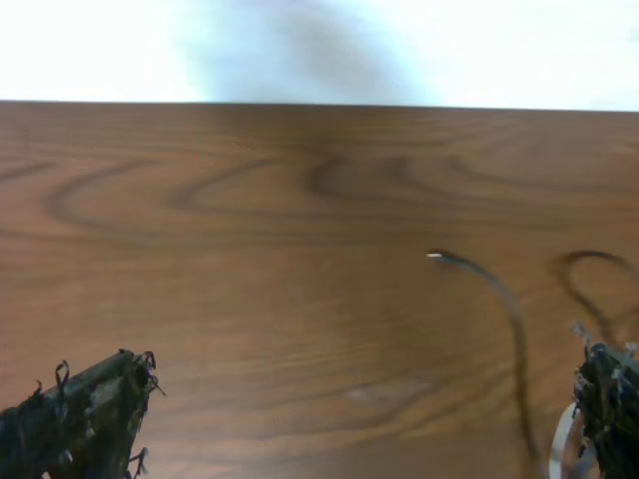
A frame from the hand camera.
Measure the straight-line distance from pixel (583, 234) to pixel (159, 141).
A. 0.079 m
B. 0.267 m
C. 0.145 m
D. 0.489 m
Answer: D
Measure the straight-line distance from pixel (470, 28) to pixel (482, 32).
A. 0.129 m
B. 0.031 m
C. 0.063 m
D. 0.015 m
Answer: D
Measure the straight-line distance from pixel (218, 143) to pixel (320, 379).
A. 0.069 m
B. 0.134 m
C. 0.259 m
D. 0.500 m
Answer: C
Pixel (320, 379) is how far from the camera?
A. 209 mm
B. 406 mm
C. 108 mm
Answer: B
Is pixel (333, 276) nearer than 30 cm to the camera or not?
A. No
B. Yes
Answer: A
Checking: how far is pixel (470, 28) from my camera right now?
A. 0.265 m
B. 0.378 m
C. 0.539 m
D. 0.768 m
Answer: B
